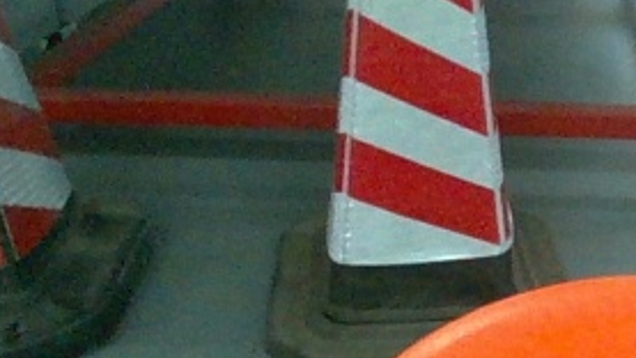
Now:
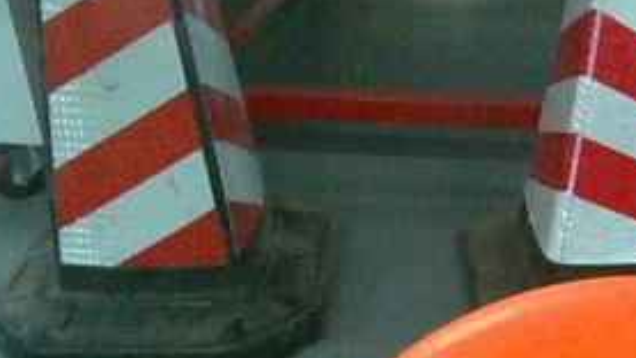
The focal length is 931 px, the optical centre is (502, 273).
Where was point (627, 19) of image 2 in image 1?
[382, 19]
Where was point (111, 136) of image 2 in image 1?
out of view
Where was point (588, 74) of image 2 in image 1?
[351, 75]
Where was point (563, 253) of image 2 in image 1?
[345, 254]
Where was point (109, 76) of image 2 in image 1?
out of view
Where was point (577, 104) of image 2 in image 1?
[344, 105]
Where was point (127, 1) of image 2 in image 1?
out of view
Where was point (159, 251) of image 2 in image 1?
out of view
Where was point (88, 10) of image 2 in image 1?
out of view
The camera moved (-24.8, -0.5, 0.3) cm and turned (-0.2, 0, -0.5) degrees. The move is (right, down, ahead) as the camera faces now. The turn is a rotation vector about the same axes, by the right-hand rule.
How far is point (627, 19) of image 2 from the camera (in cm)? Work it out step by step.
Match in image 1: (382, 19)
Lens distortion: small
With the camera's turn undone = (382, 19) rotated by (0.2, 0, 0.5) degrees = (384, 14)
Parallax in x = 384 - 627 = -243 px
Pixels from centre = 384 - 502 = -118 px
Depth = (focal length * move right - pixels from centre * move ahead) / parallax = (931 * (-24.8) - (-118) * 0.3) / (-243) = (-23088.8 - (-35.4)) / (-243) = -23053.4 / (-243) = 94.9 cm
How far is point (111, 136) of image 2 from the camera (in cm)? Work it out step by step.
Match in image 1: out of view, so can't triangulate
Estimated depth ~ 94.7 cm
